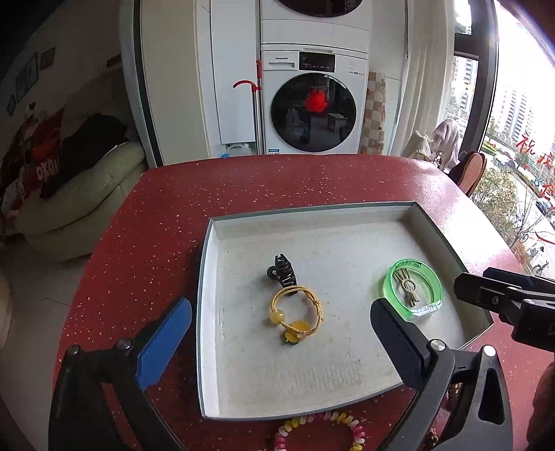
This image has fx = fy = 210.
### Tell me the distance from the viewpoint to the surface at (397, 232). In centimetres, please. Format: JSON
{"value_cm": 27.1}

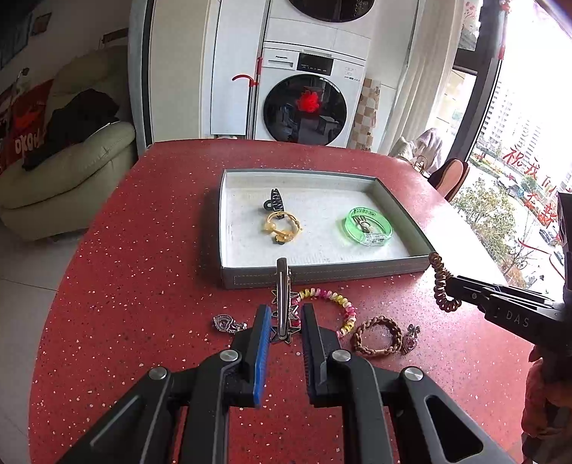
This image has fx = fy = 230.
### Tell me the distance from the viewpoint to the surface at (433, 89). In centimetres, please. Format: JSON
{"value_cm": 88.1}

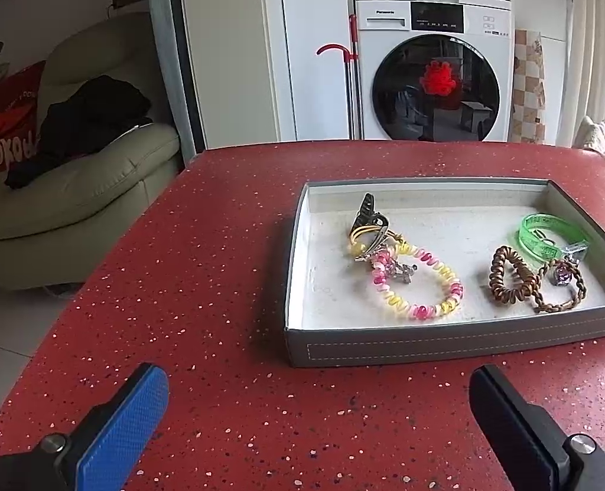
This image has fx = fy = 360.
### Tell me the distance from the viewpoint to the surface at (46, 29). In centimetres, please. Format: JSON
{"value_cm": 160.7}

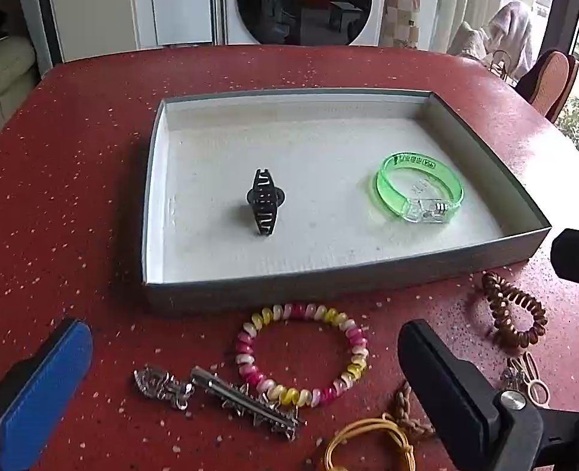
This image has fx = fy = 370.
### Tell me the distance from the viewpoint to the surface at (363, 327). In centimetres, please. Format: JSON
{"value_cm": 21.5}

